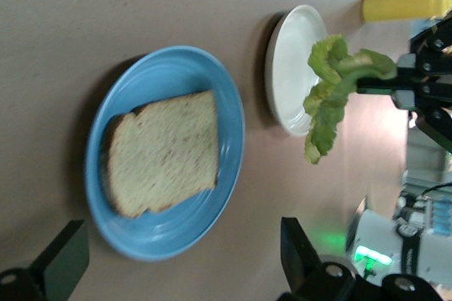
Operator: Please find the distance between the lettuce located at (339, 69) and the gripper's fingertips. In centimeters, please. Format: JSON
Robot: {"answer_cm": 28.4}
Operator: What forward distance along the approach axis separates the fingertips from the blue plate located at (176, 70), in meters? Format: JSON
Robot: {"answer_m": 0.171}
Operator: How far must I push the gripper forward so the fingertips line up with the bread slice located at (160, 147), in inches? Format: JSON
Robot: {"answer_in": 5.5}
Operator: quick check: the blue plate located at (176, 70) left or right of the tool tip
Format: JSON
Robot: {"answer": "left"}
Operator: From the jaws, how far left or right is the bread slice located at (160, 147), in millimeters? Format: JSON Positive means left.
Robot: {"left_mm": 33}
